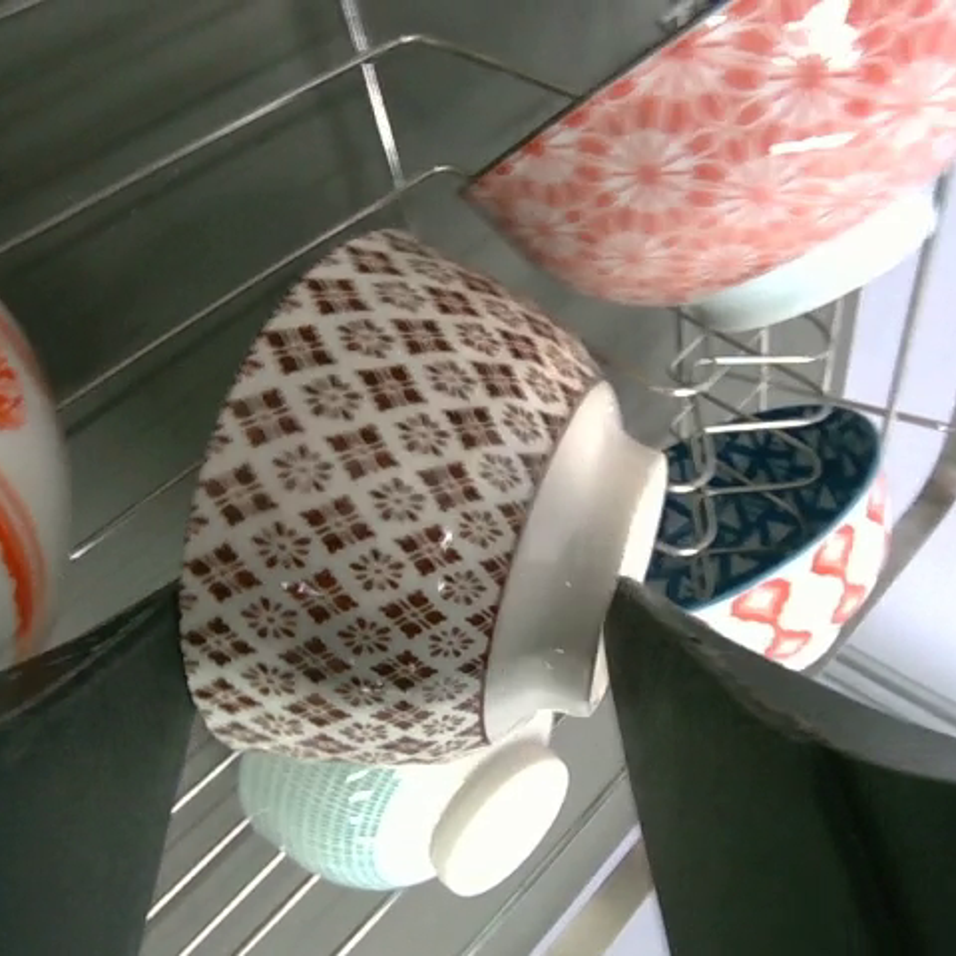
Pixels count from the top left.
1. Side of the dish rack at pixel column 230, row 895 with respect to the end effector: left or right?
Left!
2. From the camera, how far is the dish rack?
The dish rack sits about 29.1 centimeters away.
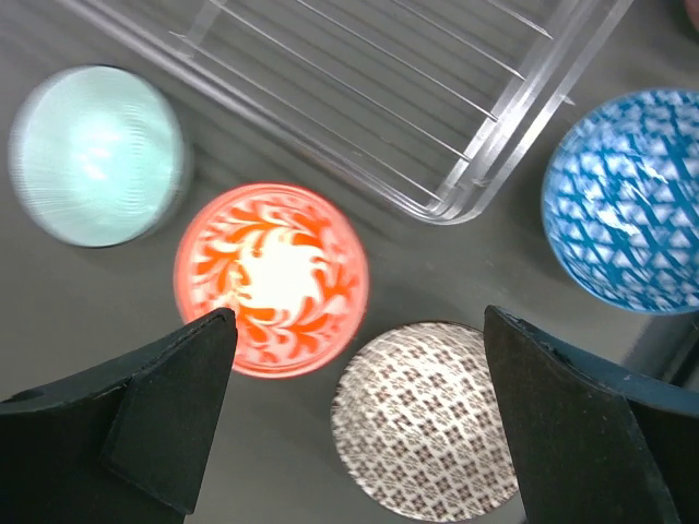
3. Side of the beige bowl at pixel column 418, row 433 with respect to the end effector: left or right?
Right!
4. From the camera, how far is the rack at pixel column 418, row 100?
The rack sits about 29.1 centimeters away.
